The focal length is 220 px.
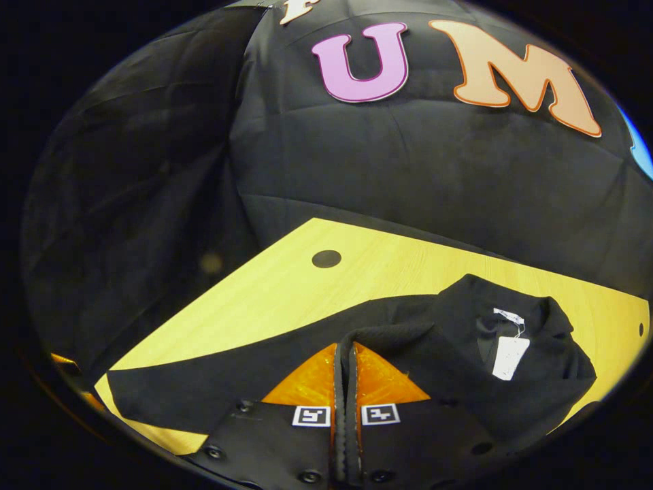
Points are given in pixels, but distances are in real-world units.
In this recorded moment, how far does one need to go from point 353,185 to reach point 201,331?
0.49 m

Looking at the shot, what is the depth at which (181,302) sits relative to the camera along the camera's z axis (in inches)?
26.22

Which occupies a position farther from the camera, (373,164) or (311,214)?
(311,214)

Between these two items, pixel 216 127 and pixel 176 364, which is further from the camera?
pixel 216 127

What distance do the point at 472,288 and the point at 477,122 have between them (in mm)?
363

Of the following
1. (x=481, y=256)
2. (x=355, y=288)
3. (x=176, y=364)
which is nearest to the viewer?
(x=176, y=364)

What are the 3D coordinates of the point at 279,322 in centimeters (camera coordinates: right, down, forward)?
(-5.7, 10.4, 25.0)

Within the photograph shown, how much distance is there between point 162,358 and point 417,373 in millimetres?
300

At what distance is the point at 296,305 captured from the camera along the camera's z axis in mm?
277

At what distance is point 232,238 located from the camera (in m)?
0.85

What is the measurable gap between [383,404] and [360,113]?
0.58 meters

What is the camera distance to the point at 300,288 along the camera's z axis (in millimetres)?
307

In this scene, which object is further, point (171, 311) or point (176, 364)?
point (171, 311)

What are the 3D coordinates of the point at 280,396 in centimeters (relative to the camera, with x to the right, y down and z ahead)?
(-2.1, 7.2, 7.3)

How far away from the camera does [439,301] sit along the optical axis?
0.26 metres

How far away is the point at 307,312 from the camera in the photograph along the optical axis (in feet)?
0.86

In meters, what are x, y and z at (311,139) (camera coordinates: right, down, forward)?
(-0.046, -0.334, 0.562)

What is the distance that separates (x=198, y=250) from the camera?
0.73m

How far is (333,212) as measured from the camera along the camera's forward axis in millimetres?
639

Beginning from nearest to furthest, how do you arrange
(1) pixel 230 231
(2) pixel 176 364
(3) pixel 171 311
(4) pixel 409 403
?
(4) pixel 409 403
(2) pixel 176 364
(3) pixel 171 311
(1) pixel 230 231

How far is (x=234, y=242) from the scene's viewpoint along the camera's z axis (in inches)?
33.79

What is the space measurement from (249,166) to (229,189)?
0.14m

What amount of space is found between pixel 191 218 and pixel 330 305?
2.173 feet
